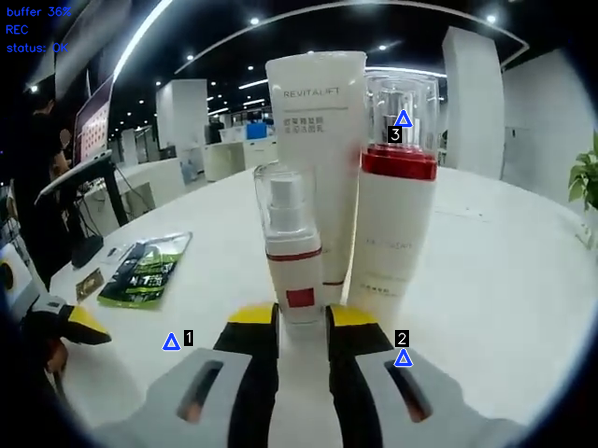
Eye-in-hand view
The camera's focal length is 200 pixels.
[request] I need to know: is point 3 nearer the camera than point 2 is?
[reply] no
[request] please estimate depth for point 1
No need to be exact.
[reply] Estimated at 12 cm.
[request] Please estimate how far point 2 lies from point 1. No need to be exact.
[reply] Straight line: 17 cm.
